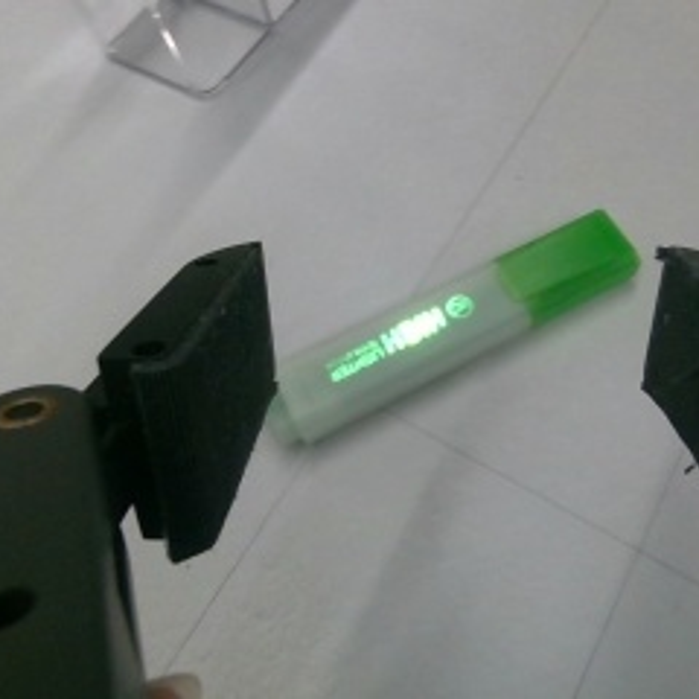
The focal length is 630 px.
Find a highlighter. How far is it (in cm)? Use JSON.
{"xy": [458, 321], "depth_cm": 18.6}
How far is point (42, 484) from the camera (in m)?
0.064
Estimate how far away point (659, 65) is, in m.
0.236
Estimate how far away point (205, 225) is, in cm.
22.4
